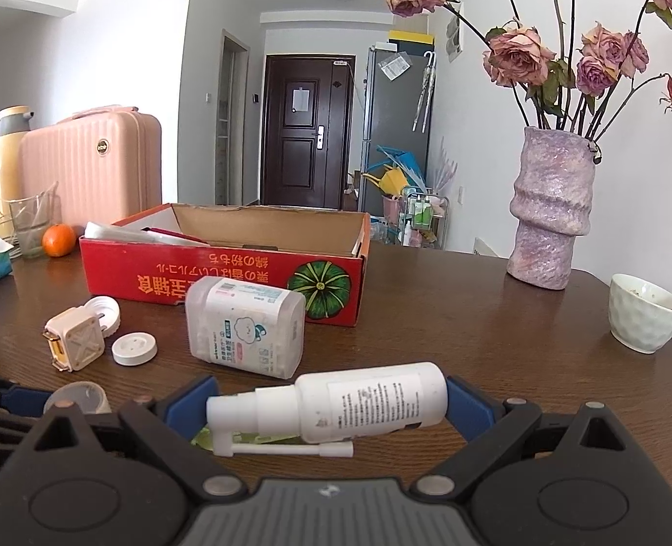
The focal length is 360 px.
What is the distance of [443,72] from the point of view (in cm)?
230.3

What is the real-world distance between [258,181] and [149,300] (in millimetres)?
4629

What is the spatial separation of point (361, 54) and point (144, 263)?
4657mm

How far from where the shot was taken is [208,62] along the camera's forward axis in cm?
275.3

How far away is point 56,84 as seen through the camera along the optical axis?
232.5cm

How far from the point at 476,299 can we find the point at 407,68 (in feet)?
9.251

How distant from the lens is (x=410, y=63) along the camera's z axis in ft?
8.558

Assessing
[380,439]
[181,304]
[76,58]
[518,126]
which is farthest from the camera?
[76,58]

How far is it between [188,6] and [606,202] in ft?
9.963

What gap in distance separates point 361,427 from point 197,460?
7.2cm

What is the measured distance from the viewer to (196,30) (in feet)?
7.823

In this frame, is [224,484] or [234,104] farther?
[234,104]

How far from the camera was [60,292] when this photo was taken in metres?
0.368

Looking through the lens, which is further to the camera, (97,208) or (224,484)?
(97,208)

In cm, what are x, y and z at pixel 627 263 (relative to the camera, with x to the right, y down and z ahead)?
(53.4, -2.6, 50.5)

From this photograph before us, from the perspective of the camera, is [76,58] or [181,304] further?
[76,58]

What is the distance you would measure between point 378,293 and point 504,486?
38.3 cm

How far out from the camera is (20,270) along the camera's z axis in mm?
423

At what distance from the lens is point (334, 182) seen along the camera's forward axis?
4690 mm

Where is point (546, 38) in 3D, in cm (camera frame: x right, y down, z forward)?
(63.0, -71.5, 78.5)

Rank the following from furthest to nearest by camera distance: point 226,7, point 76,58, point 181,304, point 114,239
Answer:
point 226,7 → point 76,58 → point 181,304 → point 114,239

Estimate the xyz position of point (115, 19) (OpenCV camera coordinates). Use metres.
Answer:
(-1.884, -2.251, 2.130)

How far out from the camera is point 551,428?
7.4 cm
